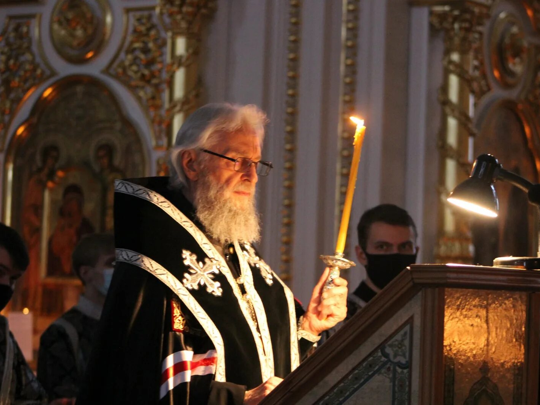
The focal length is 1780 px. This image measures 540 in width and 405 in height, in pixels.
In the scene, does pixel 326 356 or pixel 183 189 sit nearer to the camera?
pixel 326 356

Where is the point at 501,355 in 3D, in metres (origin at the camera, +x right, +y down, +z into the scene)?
(0.53, 0.35, 4.06)

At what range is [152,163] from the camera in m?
12.3

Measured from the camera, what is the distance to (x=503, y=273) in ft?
13.1

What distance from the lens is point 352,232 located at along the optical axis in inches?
427

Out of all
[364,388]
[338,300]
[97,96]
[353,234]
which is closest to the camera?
[364,388]

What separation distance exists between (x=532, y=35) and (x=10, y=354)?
8156mm

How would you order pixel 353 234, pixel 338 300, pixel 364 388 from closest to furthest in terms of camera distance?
pixel 364 388
pixel 338 300
pixel 353 234

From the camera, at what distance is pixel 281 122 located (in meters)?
11.2

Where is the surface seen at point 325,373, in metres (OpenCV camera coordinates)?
(0.13, 0.40, 4.14)

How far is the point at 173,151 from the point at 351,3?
16.9 ft

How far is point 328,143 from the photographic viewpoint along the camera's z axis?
11.2 meters

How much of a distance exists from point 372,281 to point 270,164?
201 cm

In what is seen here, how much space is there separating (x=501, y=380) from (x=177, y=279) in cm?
186

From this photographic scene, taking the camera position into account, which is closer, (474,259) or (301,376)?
(301,376)

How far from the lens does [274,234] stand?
11.1 m

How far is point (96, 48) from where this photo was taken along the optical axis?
42.0 ft

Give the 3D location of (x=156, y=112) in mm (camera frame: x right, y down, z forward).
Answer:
(-782, -619, 12294)

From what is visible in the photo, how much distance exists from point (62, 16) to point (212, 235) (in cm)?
716

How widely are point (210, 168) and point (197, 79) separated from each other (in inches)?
229

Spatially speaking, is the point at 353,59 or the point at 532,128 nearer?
the point at 353,59

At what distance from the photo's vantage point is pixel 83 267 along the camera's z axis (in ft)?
28.2

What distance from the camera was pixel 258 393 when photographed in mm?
5251
